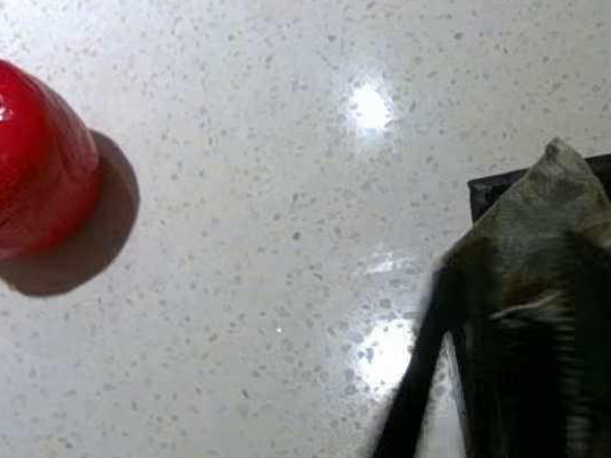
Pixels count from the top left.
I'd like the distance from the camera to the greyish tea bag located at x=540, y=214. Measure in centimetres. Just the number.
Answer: 16.3
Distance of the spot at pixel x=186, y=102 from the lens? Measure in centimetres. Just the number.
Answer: 36.2
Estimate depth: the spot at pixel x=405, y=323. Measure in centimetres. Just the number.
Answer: 28.3
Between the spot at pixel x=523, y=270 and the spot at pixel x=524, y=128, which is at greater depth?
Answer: spot at pixel x=524, y=128
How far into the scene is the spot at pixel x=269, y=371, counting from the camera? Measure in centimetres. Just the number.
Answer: 29.6
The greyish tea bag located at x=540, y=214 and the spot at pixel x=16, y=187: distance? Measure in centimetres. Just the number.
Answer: 21.7
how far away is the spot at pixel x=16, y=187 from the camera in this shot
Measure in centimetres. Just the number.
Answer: 30.8
